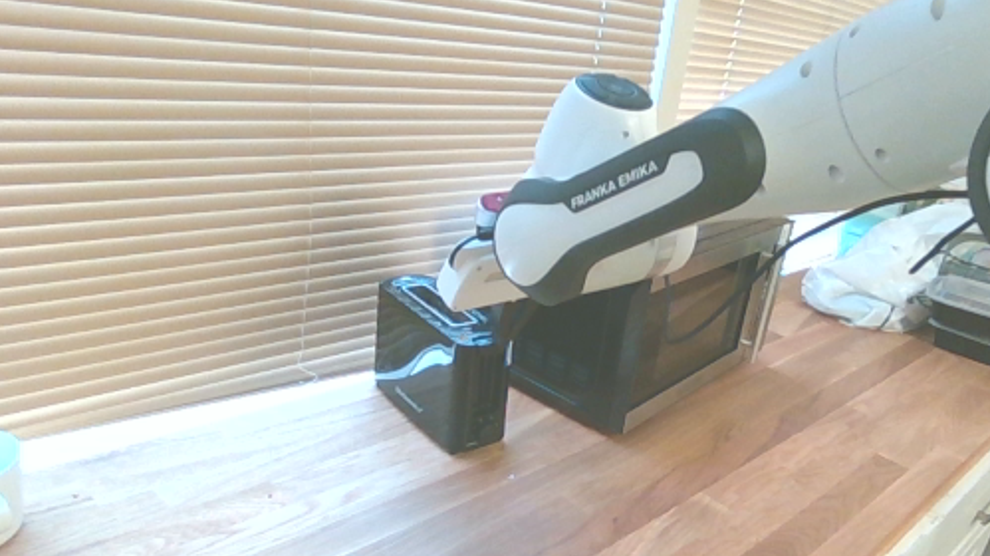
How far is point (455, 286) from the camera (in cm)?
75.3
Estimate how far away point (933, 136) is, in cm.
42.1
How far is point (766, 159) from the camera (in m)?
0.473
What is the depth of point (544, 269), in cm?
59.3
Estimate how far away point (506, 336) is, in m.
0.888
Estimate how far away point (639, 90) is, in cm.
67.3
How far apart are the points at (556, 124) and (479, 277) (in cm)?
16.5
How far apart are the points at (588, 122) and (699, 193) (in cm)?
19.3
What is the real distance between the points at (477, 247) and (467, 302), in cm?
6.5
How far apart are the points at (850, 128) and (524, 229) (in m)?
0.248
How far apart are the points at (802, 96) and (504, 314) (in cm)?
46.0
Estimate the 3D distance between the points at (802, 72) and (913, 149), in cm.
8.2
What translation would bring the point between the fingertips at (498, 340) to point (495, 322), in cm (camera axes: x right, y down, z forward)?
-0.1, -1.9, -2.7
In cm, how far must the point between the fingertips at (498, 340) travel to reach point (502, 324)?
4.9
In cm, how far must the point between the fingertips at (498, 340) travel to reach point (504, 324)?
5.0
